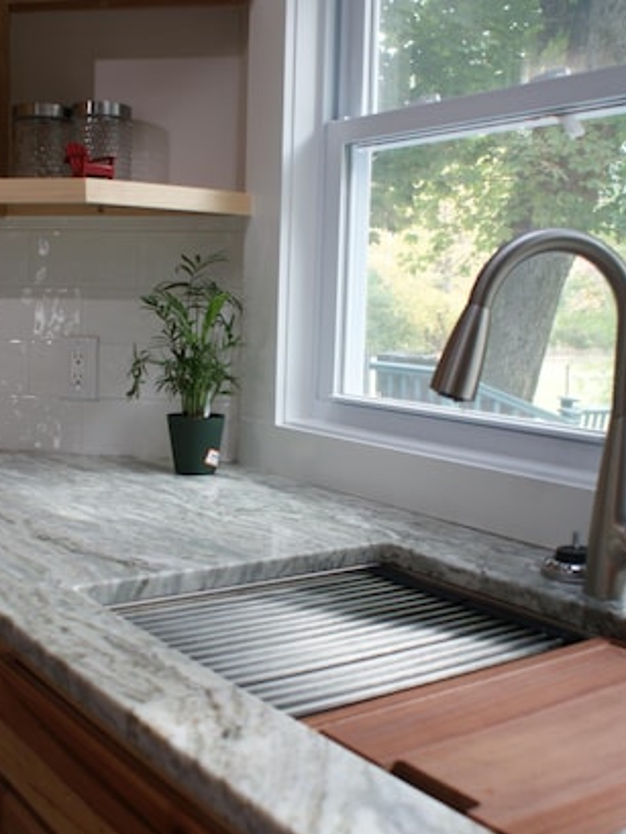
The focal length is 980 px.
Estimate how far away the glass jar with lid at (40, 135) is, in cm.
190.8
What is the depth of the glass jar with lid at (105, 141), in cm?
190.2
